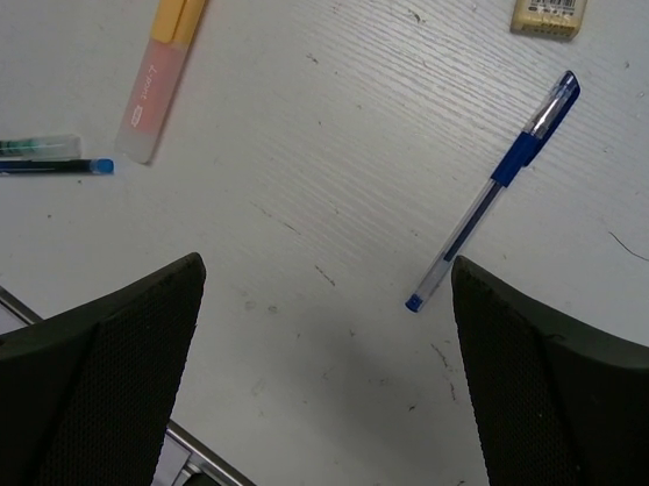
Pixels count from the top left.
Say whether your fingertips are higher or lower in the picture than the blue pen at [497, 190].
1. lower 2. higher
1.
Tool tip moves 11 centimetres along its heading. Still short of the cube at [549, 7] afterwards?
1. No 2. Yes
2.
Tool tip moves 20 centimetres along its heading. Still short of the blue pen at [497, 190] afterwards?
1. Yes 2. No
2.
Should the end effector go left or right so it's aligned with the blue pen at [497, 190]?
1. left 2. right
2.
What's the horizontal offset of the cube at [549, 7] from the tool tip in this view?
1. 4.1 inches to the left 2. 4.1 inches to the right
2.
